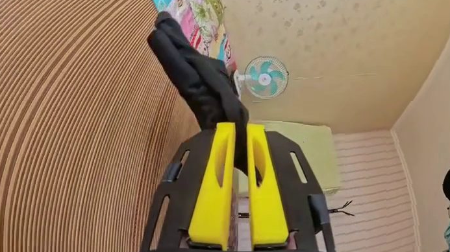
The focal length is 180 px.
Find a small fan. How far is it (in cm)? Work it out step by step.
Position in the image: (265, 77)
Endpoints: (261, 57), (261, 98)
Span in the image = 98 - 57 = 41 px
True span ≈ 35.2 cm
Distance from the camera = focal length · true span / span in the image = 180 · 35.2 / 41 = 154.5 cm
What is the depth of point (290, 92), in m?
2.080
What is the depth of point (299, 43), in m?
1.510
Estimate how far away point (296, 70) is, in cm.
179.3
